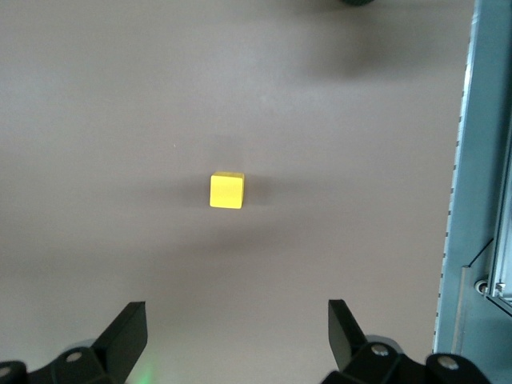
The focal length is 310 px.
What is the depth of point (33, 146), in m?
0.515
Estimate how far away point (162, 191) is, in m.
0.531
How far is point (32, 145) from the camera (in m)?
0.515
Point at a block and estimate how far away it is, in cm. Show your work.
Pixel: (226, 191)
Edges: (227, 172), (227, 208)
Apparent span = 208 − 172 = 36 px
Real span ≈ 5.6 cm
Distance from the camera = focal length × real span / apparent span = 310 × 5.6 / 36 = 48.2 cm
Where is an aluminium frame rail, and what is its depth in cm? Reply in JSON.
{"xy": [480, 160], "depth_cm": 50.8}
